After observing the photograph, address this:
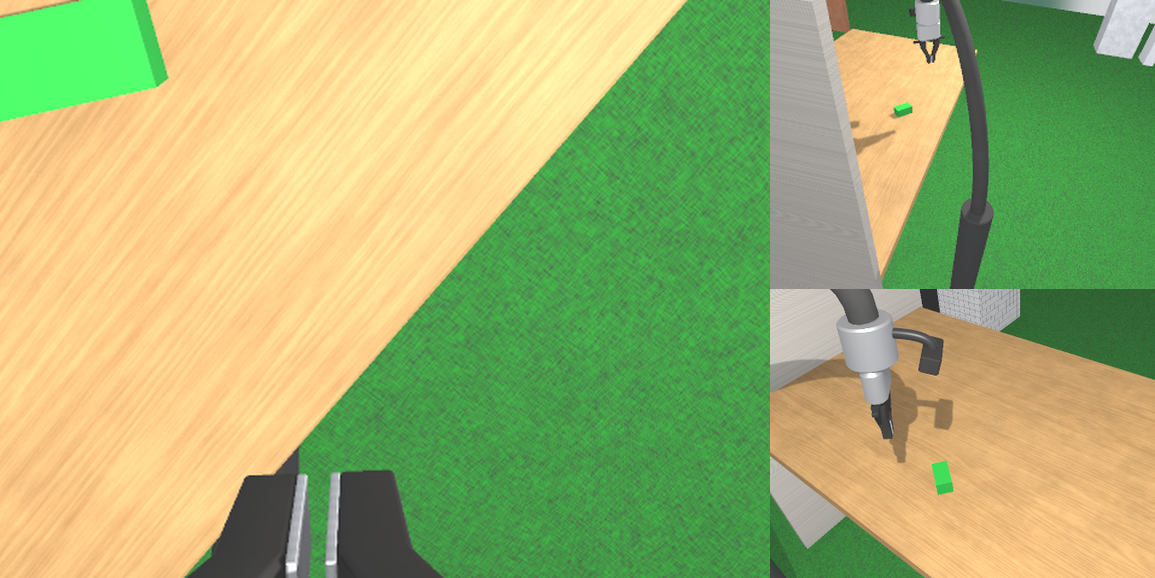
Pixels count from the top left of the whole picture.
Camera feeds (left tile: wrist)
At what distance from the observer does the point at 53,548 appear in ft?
1.318

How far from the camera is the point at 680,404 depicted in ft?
3.794

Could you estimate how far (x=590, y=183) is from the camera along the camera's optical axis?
104.2 centimetres

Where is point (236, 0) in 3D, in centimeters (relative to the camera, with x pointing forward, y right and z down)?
(33.0, -5.7, -11.0)

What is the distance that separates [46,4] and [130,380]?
156 millimetres

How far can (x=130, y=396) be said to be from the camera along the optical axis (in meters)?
0.380

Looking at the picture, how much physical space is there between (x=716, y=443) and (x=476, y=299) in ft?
1.327

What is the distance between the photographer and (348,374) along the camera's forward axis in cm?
38.6

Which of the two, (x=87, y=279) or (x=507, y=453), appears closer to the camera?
(x=87, y=279)

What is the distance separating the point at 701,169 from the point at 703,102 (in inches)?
3.18

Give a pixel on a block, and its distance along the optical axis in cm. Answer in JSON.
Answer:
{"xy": [61, 57], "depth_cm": 30.1}

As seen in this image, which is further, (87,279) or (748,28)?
(748,28)

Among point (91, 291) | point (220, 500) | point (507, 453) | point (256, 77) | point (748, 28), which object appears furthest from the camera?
point (507, 453)

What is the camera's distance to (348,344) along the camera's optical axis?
382 millimetres

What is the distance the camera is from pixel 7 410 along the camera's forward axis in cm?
37.7

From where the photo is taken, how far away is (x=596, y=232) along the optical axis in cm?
106.3

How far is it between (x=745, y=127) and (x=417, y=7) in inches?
32.25

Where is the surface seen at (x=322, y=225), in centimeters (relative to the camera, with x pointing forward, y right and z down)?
(36.2, -2.7, -2.7)
